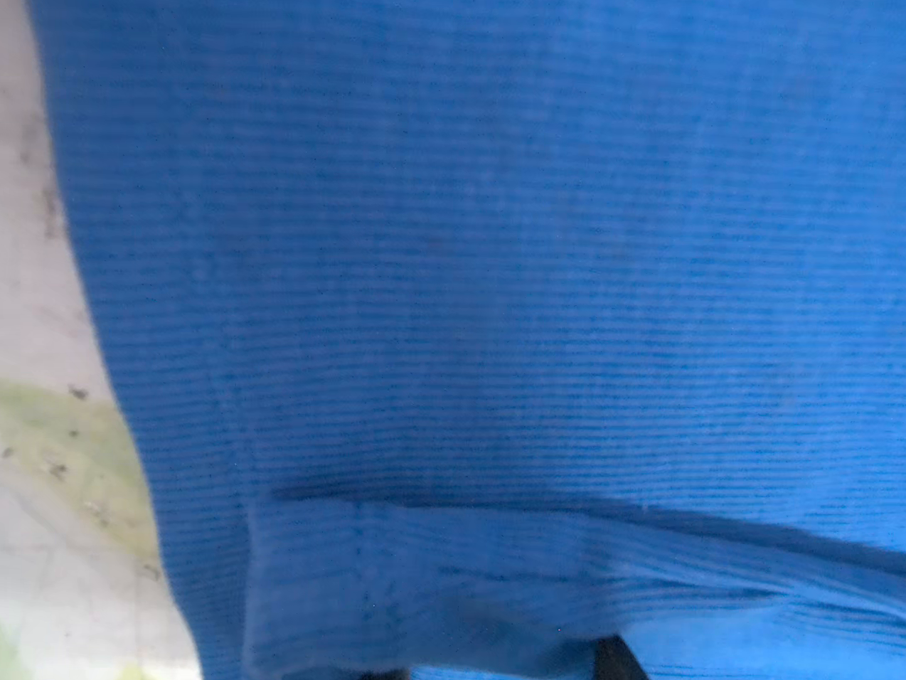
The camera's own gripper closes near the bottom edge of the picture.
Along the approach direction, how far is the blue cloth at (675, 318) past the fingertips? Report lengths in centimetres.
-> 0.9 cm
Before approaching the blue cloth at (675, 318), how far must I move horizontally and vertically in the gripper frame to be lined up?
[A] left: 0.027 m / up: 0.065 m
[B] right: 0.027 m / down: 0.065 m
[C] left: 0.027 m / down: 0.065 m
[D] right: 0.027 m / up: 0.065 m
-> [D]
